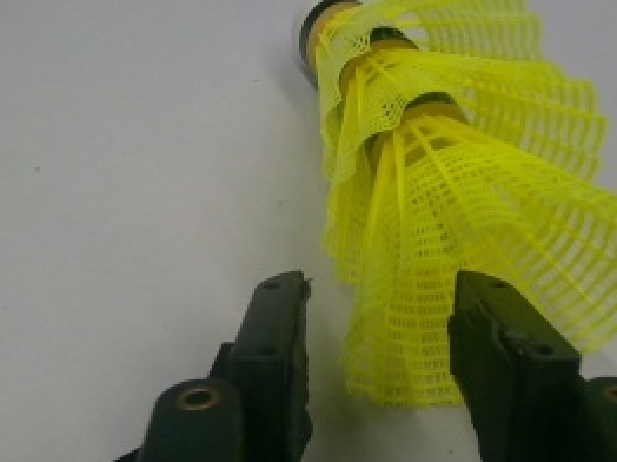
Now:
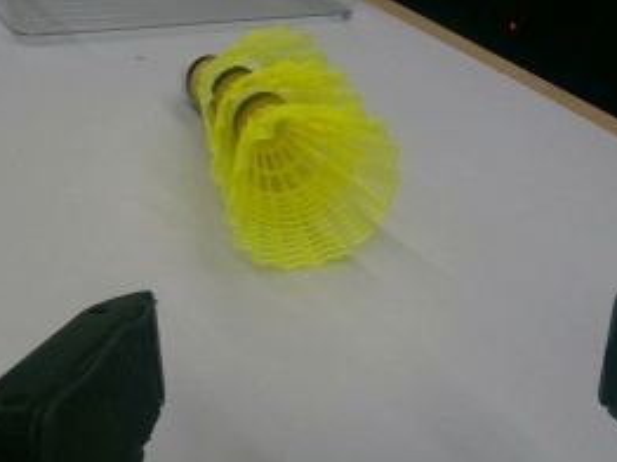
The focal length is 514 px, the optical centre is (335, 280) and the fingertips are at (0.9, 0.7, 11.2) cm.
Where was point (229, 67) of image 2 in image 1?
[375, 27]
